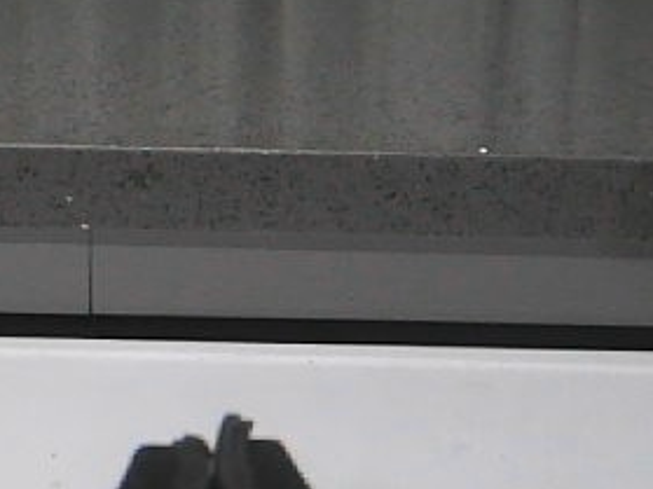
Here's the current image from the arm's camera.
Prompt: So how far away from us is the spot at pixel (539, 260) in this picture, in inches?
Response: 20.9 in.

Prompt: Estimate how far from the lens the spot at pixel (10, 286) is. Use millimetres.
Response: 514 mm.

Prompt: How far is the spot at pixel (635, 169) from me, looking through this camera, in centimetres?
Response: 51.3 cm.

